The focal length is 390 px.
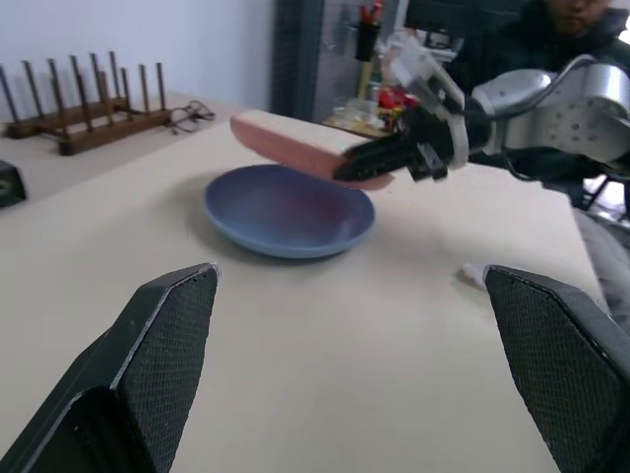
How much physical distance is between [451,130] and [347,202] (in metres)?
0.152

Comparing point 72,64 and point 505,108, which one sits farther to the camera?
point 72,64

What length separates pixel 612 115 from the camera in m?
0.292

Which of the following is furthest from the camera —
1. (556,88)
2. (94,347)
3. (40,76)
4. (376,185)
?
(40,76)

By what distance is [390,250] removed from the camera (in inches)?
15.64

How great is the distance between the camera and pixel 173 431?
73 millimetres

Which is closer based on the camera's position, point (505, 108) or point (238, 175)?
point (505, 108)

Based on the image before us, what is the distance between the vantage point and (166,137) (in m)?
0.600

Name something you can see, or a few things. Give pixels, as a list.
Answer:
- table [472,227]

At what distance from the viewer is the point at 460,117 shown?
1.039ft

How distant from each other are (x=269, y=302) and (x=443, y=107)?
0.696ft

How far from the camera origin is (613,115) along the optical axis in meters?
0.291

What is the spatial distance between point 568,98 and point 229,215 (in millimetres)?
320

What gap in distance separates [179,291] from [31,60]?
0.655m

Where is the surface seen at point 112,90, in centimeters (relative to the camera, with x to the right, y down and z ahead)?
(-35.1, -26.4, 67.2)

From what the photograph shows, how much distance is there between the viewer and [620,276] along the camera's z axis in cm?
79.2

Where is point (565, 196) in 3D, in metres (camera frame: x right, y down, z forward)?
(0.390, -0.067, 0.585)

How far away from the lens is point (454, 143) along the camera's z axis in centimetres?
32.8
